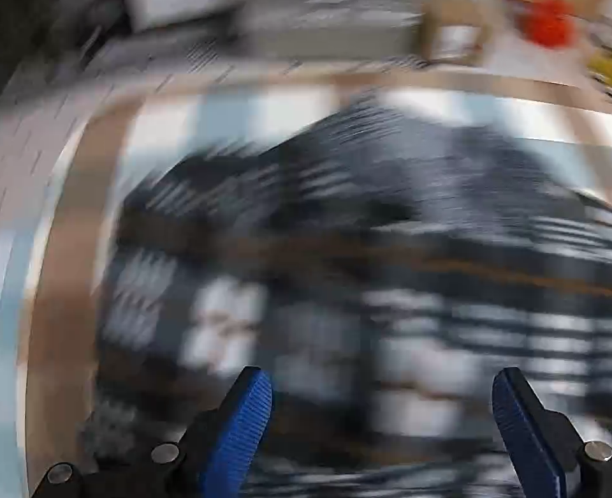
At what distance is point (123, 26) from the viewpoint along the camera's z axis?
1103 mm

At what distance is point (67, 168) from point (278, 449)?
373mm

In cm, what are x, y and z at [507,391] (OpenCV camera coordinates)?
(5.6, 4.0, 9.5)

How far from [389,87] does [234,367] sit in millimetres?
347

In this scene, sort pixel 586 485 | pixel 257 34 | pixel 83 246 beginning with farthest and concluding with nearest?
pixel 257 34
pixel 83 246
pixel 586 485

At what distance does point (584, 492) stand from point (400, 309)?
0.187 metres

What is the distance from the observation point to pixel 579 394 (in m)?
0.198

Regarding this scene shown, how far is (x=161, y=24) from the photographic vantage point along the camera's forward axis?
1071 millimetres

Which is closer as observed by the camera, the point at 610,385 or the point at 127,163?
the point at 610,385

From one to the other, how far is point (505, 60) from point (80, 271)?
1.398 m

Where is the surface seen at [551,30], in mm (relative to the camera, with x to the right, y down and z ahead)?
(923, -912, 1167)

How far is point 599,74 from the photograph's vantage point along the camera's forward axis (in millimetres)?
1112

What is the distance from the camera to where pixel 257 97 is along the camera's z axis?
418 millimetres

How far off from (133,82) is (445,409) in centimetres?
125.4

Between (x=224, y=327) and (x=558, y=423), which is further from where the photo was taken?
(x=224, y=327)

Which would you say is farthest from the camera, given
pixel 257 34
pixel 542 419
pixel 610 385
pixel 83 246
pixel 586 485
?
pixel 257 34

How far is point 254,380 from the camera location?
0.343 ft

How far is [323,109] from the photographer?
403 mm

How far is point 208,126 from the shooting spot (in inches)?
15.64

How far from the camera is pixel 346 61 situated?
3.444 ft

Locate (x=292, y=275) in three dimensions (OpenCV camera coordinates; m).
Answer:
(-0.009, 0.017, 0.261)

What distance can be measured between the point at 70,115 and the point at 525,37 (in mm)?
1690

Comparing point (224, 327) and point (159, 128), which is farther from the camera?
point (159, 128)
